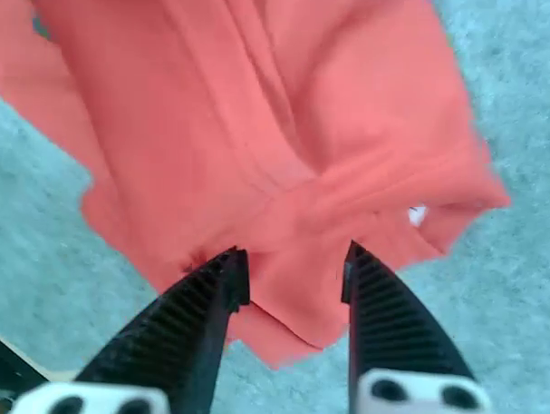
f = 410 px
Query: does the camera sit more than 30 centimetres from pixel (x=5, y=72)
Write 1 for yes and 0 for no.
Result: 0
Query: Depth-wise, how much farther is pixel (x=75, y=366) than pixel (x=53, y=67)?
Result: Pixel (x=75, y=366) is farther by 9.6 centimetres.
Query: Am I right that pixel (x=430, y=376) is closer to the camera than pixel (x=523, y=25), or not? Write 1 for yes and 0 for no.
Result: 1
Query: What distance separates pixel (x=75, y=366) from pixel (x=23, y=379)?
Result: Straight line: 3.6 centimetres.
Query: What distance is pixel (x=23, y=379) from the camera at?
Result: Maybe 25.9 centimetres.
